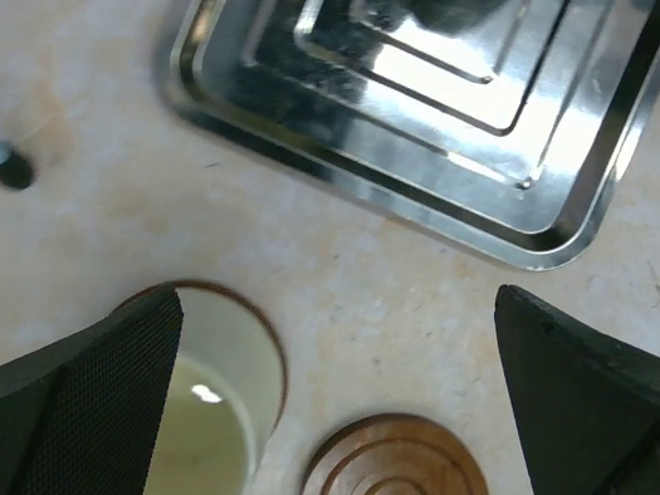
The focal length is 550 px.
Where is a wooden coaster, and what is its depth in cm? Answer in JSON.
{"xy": [392, 474], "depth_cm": 30.5}
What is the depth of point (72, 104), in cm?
29.0
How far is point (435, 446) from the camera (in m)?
0.304
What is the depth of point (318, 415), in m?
0.308
